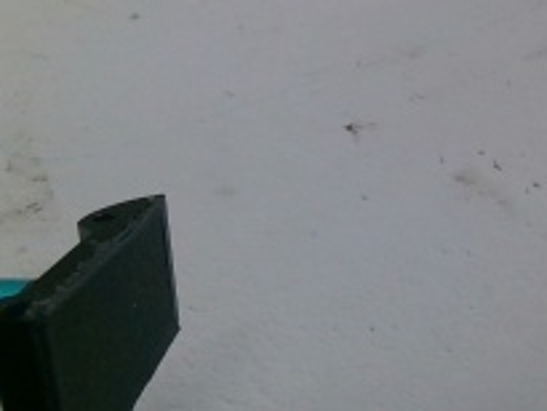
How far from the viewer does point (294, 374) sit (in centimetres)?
14.4

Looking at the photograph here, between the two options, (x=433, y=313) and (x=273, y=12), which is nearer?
(x=433, y=313)

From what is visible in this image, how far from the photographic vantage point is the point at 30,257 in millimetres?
182

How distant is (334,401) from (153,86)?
0.18 meters

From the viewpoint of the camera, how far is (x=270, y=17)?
0.33 m

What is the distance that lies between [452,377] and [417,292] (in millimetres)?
30

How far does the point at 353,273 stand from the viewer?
0.561 feet

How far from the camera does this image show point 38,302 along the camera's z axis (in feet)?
0.23

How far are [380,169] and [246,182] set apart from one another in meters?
0.05

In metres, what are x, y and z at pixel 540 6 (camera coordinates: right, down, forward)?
(0.168, -0.126, 0.348)

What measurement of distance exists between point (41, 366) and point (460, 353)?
4.31 inches

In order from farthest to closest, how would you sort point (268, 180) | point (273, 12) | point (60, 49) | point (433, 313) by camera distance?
point (273, 12) > point (60, 49) > point (268, 180) > point (433, 313)

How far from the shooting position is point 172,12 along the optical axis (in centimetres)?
33.6

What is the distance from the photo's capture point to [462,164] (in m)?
0.21

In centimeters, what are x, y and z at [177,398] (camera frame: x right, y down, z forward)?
(-2.2, 4.6, 14.1)

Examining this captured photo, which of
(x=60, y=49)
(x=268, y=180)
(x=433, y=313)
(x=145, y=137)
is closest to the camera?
(x=433, y=313)

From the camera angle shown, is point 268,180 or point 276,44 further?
point 276,44

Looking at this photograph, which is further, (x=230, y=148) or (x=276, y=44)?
(x=276, y=44)

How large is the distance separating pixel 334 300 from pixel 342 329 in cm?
1.1

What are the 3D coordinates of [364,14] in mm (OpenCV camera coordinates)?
(54, -111, 335)

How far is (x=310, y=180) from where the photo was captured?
20.9cm

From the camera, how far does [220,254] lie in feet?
0.59

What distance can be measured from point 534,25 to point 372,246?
22.4cm
